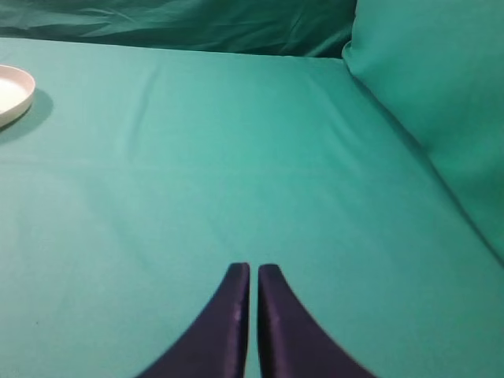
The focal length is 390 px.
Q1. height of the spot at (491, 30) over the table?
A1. Its height is 145 millimeters.

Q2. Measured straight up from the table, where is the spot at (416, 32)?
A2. It's 111 millimeters up.

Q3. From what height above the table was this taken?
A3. The camera is at 233 millimeters.

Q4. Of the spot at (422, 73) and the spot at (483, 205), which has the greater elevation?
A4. The spot at (422, 73) is higher.

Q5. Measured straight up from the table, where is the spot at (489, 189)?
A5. It's 37 millimeters up.

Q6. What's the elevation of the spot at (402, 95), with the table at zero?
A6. Its height is 43 millimeters.

